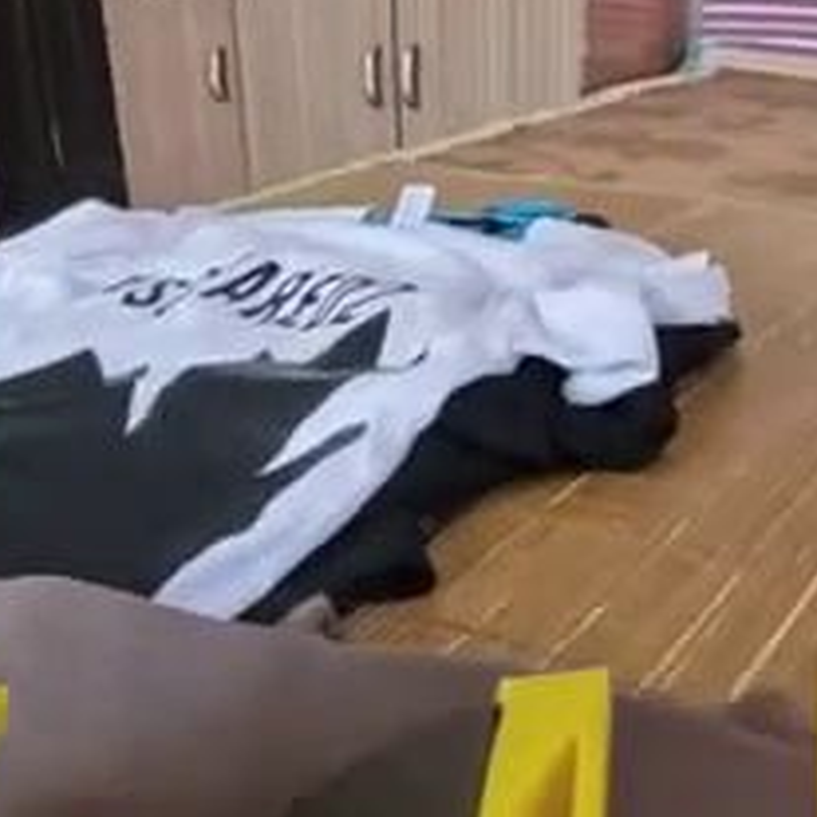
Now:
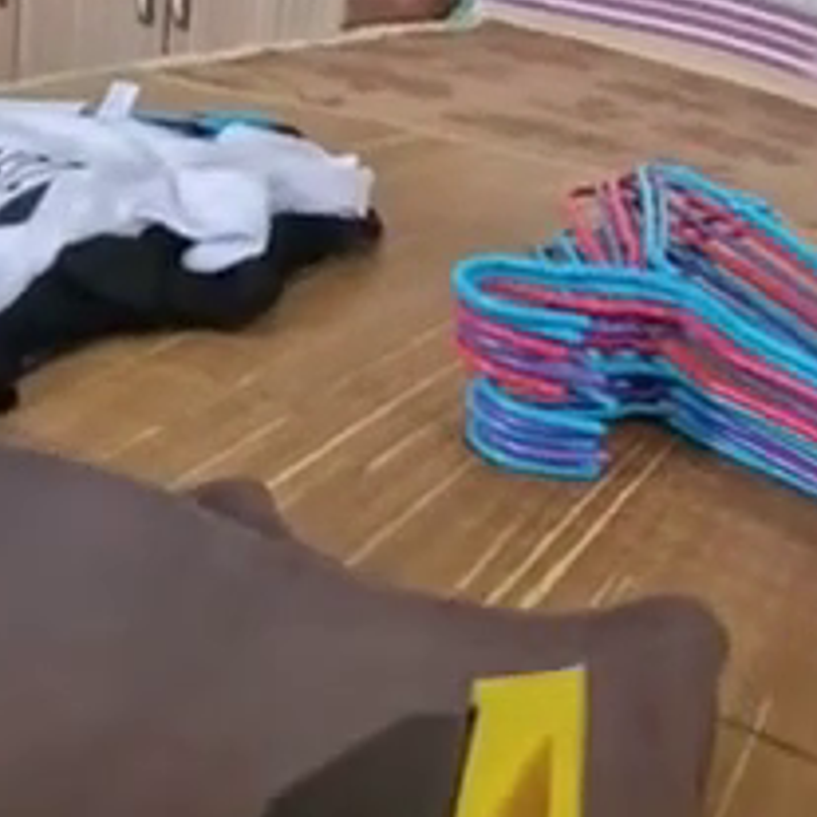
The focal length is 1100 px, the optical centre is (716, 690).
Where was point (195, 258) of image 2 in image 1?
[576, 390]
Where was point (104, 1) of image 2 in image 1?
[330, 88]
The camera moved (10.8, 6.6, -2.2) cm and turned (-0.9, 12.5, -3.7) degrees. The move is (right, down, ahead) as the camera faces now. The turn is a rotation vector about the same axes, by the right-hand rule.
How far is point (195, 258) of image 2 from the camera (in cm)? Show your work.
Same point in image 1: (576, 390)
Lens distortion: too large to triangulate
Depth by eye ≈ 53.0 cm
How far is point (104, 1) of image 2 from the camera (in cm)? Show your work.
Same point in image 1: (330, 88)
Lens distortion: too large to triangulate
Depth by eye ≈ 161.5 cm
